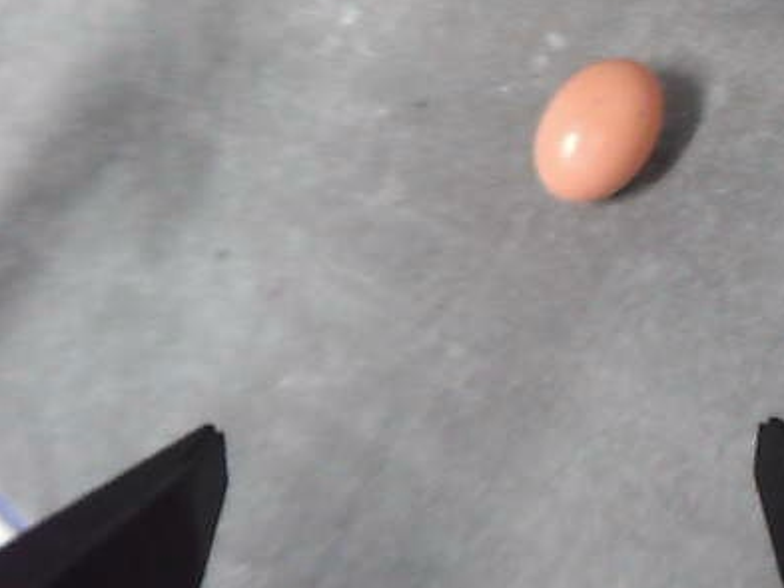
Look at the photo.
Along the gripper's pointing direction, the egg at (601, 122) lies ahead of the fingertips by 21 cm.
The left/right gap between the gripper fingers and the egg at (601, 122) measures 4 cm right.
